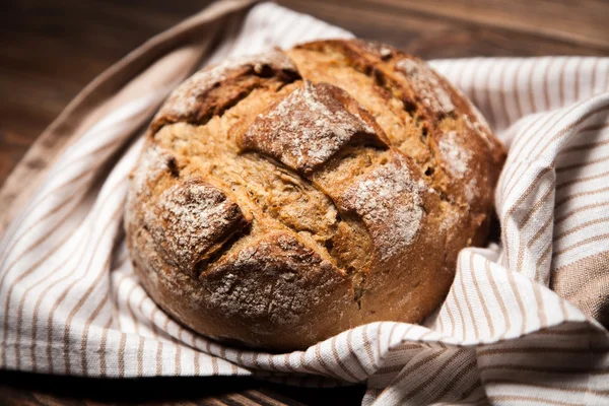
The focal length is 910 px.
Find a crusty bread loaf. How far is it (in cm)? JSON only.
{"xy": [308, 193], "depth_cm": 50.2}
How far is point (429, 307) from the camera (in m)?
0.523
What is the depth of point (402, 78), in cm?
55.0
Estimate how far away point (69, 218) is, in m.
0.596
